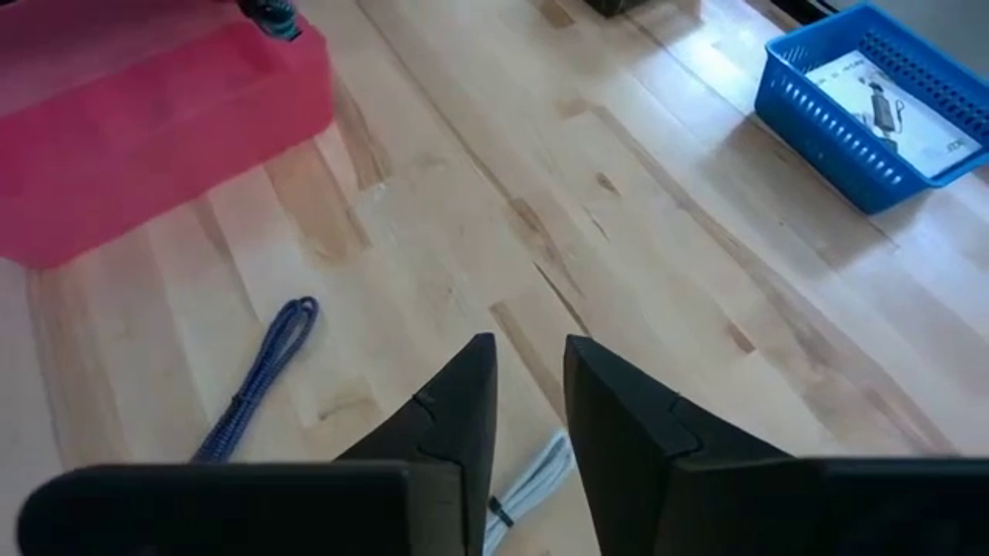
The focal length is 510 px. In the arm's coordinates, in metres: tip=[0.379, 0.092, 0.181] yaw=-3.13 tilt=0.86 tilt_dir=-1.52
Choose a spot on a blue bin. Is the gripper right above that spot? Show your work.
Blue bin: pixel (867, 170)
Spot straight below the gripper: (527, 473)
Gap right in the image ≈ 0.242 m
Gap up in the image ≈ 0.193 m
Image right, in the arm's axes = (cos(yaw), sin(yaw)) = (cos(-3.13), sin(-3.13)) = (-1.000, -0.012)
Image up, in the arm's axes = (-sin(yaw), cos(yaw)) = (0.012, -1.000)
Move = gap right * image right + gap up * image up = 0.242 * (-1.000, -0.012) + 0.193 * (0.012, -1.000) = (-0.240, -0.196) m
New position = tip + move = (0.379, 0.092) + (-0.240, -0.196) = (0.139, -0.104) m
Distance to move = sqrt((-0.240)^2 + (-0.196)^2) = 0.310 m
Lined up (within 0.02 m)? 0.310 >= 0.02, so no
